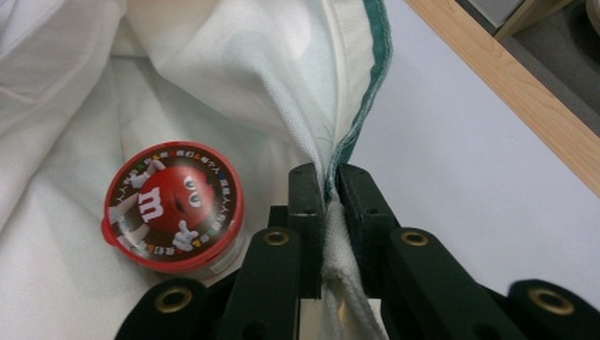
Prompt: Can the hand, opened 0.1 metres, get around the can at pixel [173, 201]?
Response: Yes.

Prompt: Where along the depth axis is the can at pixel [173, 201], counting from the camera, in metres? No need to be exact.
Response: 0.14

